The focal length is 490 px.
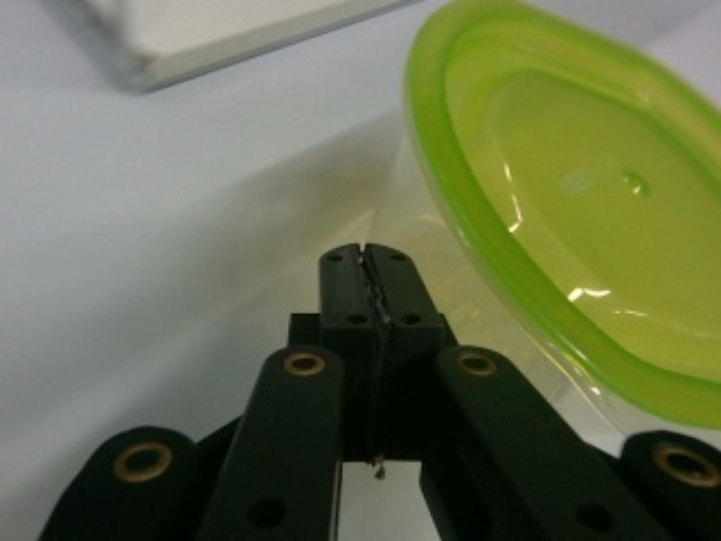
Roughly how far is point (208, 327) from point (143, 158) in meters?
0.060

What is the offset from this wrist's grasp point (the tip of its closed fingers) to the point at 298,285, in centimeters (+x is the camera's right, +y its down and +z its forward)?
(-1.7, -0.3, 2.5)

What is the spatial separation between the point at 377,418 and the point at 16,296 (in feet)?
0.314

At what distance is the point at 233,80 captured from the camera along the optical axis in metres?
0.174

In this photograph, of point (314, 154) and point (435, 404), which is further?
point (314, 154)

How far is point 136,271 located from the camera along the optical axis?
0.415ft

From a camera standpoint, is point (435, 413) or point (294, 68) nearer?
point (435, 413)

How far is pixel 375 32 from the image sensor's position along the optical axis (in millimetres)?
213

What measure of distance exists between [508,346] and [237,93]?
124mm

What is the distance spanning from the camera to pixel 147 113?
0.155m

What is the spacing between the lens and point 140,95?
158 mm

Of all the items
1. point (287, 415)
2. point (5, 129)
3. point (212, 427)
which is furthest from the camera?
point (5, 129)

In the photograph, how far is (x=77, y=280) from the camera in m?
0.121

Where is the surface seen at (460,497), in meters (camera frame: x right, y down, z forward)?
(0.014, 0.032, 0.071)

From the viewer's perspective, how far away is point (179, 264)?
131 millimetres

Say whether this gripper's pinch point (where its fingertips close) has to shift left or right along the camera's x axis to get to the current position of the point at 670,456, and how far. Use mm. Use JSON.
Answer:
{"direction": "right", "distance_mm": 39}

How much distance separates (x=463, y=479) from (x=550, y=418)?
0.050ft

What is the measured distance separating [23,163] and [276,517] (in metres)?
0.135

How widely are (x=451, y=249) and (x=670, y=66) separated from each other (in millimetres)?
202

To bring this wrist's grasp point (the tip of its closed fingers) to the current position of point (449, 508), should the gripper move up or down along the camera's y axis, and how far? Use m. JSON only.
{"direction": "down", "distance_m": 0.027}

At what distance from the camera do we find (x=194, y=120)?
0.522 ft

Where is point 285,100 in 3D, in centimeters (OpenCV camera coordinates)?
(-2.8, -6.2, 17.6)

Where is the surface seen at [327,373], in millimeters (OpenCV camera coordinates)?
(-5, 15, 70)

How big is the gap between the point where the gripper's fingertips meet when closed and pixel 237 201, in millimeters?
58

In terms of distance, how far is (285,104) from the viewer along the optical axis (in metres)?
0.175

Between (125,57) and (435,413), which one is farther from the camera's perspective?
(125,57)

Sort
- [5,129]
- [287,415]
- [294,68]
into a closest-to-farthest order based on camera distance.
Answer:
[287,415] → [5,129] → [294,68]
